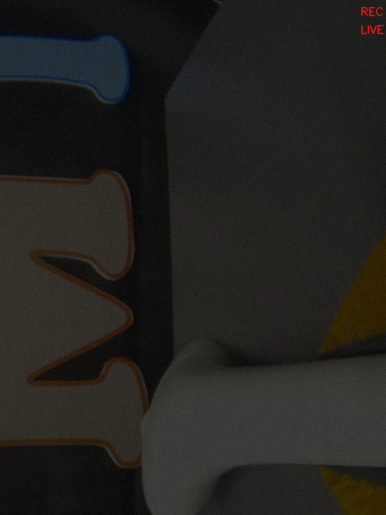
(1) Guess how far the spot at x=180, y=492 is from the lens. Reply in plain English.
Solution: The image puts the spot at x=180, y=492 at a depth of 19.3 cm.
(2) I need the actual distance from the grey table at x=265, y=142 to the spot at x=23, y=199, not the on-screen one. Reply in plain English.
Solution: The real-world distance between the grey table at x=265, y=142 and the spot at x=23, y=199 is approximately 35.1 cm.
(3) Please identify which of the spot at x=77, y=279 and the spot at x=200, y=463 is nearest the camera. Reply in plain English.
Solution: Between the spot at x=77, y=279 and the spot at x=200, y=463, the one more in the foreground is the spot at x=200, y=463.
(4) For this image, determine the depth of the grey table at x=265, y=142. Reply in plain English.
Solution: The distance between the camera and the grey table at x=265, y=142 comes out to 24.4 cm.
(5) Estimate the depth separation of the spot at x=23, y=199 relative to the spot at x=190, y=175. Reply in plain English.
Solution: The offset in depth of the spot at x=23, y=199 relative to the spot at x=190, y=175 is 11.4 cm.
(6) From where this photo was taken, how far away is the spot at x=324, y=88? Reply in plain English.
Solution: The image puts the spot at x=324, y=88 at a depth of 19.4 cm.
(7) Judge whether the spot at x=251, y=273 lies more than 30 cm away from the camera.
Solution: no
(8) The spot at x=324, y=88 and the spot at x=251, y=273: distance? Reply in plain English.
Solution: The spot at x=251, y=273 lies at a distance from the spot at x=324, y=88 of about 11.7 cm.
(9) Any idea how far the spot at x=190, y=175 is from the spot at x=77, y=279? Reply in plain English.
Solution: Going straight from the spot at x=190, y=175 to the spot at x=77, y=279 covers 20.7 cm.
